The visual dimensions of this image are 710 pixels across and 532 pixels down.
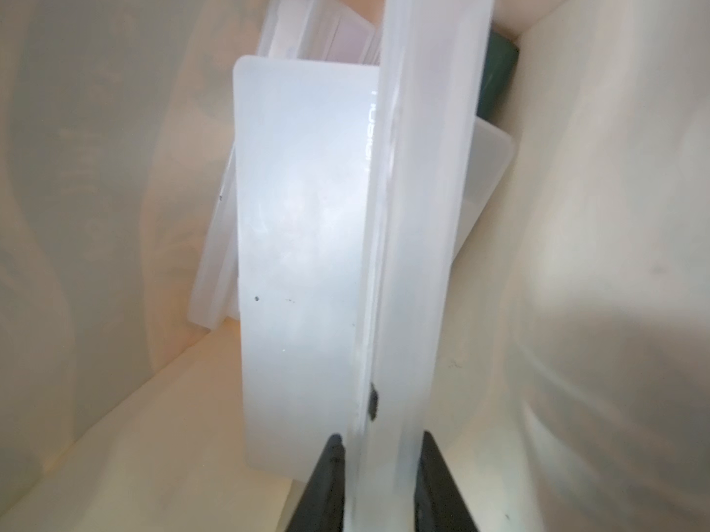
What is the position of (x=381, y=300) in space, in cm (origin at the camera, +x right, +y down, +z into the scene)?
(0.7, 0.8, 8.1)

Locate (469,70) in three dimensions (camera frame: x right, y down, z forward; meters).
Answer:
(0.025, -0.039, 0.069)

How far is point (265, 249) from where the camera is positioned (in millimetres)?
128

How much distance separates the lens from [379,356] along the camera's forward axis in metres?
0.08

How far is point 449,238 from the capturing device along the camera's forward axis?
3.06 inches

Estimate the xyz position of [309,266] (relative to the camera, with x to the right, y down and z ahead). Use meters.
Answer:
(-0.017, 0.000, 0.127)

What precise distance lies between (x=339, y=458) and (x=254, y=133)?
97 millimetres

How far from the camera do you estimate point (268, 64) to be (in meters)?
0.11

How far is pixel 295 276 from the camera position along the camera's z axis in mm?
130

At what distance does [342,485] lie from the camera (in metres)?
0.08

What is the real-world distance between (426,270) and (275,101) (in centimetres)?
7.4

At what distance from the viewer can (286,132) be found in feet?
0.37

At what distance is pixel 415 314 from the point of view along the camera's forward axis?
8.1 centimetres

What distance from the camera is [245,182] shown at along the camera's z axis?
119 mm
